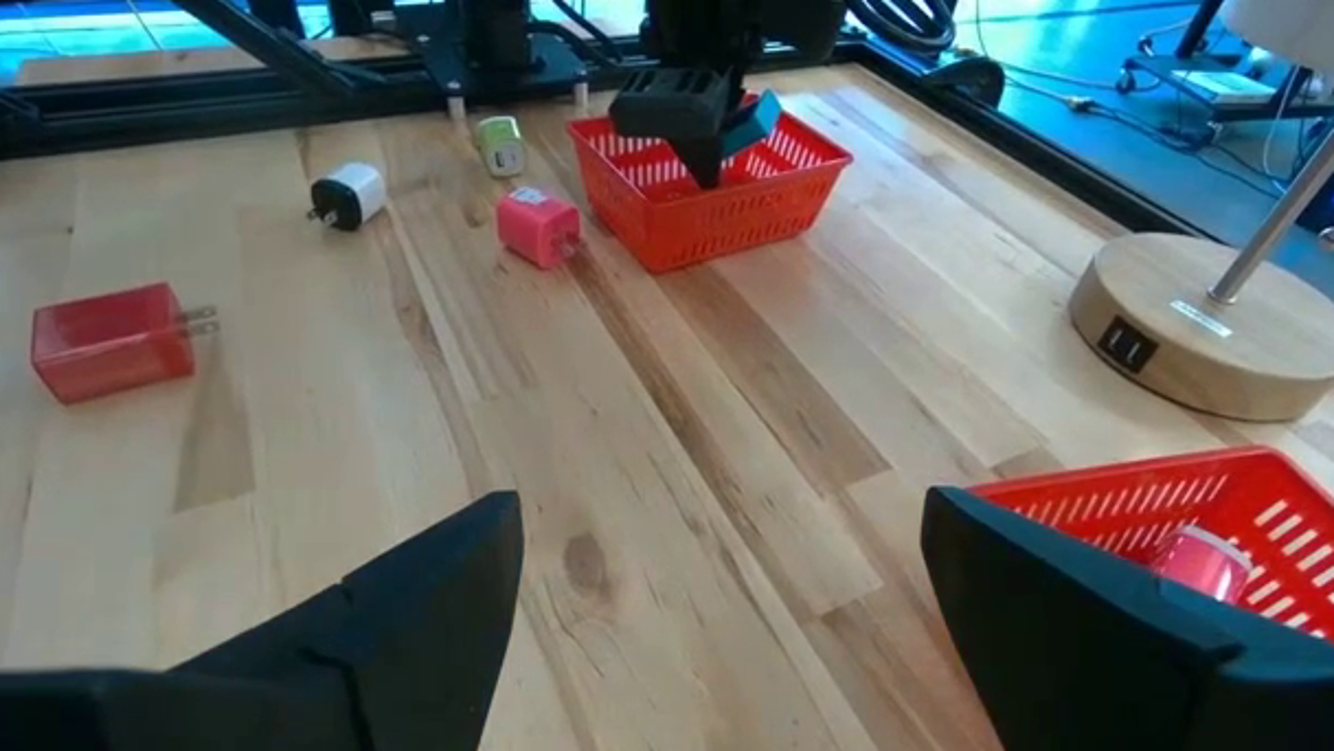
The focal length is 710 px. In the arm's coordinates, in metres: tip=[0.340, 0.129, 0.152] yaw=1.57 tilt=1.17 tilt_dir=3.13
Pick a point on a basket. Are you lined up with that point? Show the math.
Basket: at (683, 225)
Spot straight below the gripper: below the picture
Error right in the picture ≈ -0.002 m
Error up in the picture ≈ 0.306 m
Picture right, in the arm's axes = (cos(yaw), sin(yaw)) = (cos(1.57), sin(1.57)) = (0.001, 1.000)
Picture up, in the arm's axes = (-sin(yaw), cos(yaw)) = (-1.000, 0.001)
Move = error right * picture right + error up * picture up = -0.002 * (0.001, 1.000) + 0.306 * (-1.000, 0.001) = (-0.306, -0.002) m
Goal = tip + move = (0.340, 0.129) + (-0.306, -0.002) = (0.034, 0.127) m
Length of the move = sqrt((-0.306)^2 + (-0.002)^2) = 0.306 m
Lined up (within 0.02 m)? 0.306 >= 0.02, so no
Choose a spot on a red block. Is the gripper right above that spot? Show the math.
Red block: at (112, 345)
Spot straight below the gripper: below the picture
Error right in the picture ≈ -0.265 m
Error up in the picture ≈ 0.181 m
Picture right, in the arm's axes = (cos(yaw), sin(yaw)) = (cos(1.57), sin(1.57)) = (0.001, 1.000)
Picture up, in the arm's axes = (-sin(yaw), cos(yaw)) = (-1.000, 0.001)
Move = error right * picture right + error up * picture up = -0.265 * (0.001, 1.000) + 0.181 * (-1.000, 0.001) = (-0.181, -0.265) m
Goal = tip + move = (0.340, 0.129) + (-0.181, -0.265) = (0.159, -0.136) m
Length of the move = sqrt((-0.181)^2 + (-0.265)^2) = 0.321 m
Lined up (within 0.02 m)? 0.321 >= 0.02, so no
